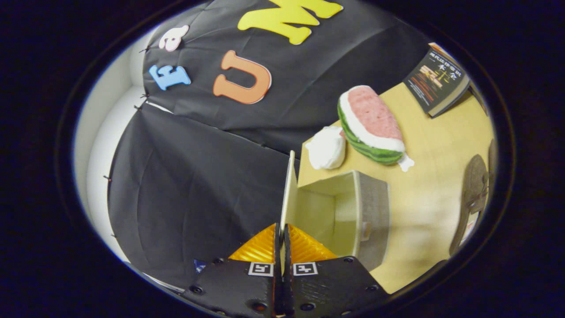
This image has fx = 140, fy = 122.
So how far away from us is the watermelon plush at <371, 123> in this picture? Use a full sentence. The range from the camera to the watermelon plush at <371, 123> is 29.2 cm.
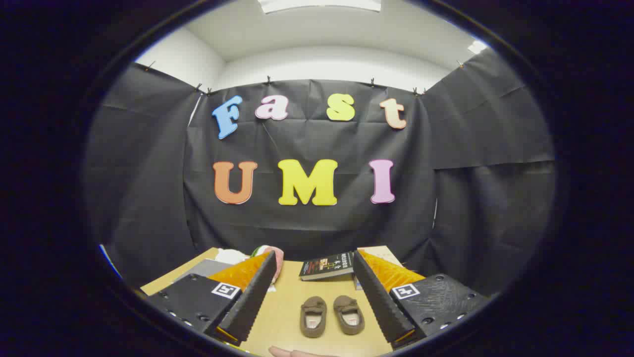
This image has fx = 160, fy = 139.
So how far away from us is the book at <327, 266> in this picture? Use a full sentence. The range from the camera to the book at <327, 266> is 63.4 cm.
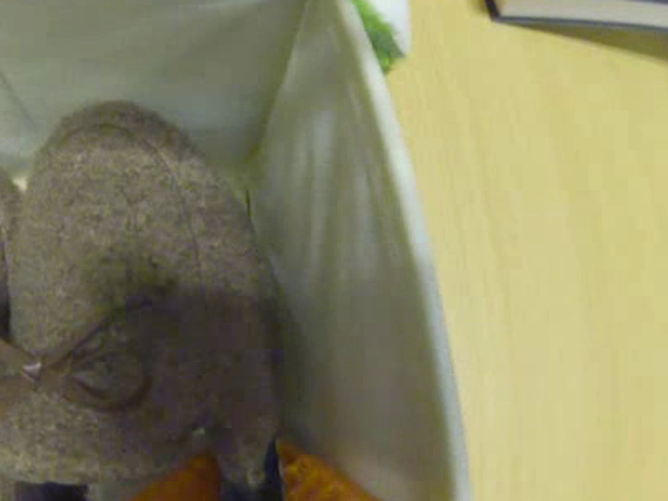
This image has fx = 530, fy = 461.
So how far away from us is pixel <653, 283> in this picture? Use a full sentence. The range from the camera to pixel <653, 283> is 32.6 cm.
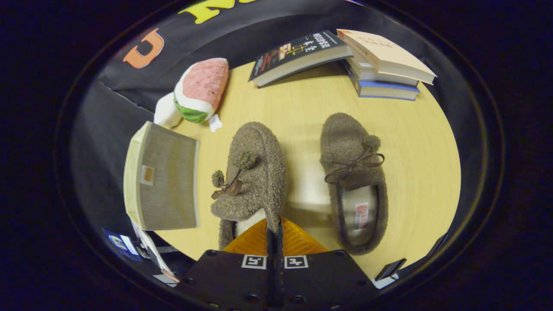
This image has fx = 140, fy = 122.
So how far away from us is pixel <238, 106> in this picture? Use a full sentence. The range from the camera to pixel <238, 106> is 34.1 cm.
